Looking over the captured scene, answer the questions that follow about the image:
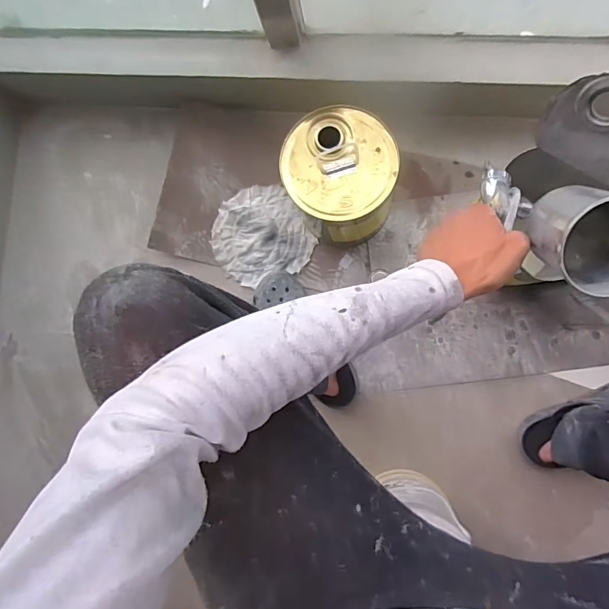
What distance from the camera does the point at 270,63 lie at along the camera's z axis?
71.4 centimetres

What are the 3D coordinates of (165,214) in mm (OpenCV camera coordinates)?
(-251, -165, 795)

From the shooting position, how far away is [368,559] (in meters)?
0.38

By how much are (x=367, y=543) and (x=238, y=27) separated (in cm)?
74.6

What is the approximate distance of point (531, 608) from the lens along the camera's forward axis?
36.6 cm

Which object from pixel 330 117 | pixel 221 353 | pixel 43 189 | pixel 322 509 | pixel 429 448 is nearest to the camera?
pixel 221 353

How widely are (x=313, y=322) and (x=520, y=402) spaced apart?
565mm

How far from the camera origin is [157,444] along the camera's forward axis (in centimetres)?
24.3

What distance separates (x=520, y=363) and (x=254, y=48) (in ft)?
2.27

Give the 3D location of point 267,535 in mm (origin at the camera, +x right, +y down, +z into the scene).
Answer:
(-29, 185, 365)

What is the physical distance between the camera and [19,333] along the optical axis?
2.814ft

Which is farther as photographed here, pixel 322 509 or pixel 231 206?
pixel 231 206

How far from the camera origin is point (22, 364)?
859 mm

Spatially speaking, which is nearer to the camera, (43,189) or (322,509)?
(322,509)

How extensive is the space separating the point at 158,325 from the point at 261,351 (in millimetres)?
87

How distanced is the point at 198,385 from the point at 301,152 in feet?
1.36

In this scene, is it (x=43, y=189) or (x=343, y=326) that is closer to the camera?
(x=343, y=326)

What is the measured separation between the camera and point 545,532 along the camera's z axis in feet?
2.34

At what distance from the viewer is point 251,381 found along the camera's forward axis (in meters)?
0.29

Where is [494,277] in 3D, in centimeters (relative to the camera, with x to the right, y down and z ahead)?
(15.7, -2.3, 35.1)

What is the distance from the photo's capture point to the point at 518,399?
2.391 feet

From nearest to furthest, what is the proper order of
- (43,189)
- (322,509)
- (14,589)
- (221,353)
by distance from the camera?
1. (14,589)
2. (221,353)
3. (322,509)
4. (43,189)

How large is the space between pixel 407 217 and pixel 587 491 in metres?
0.53
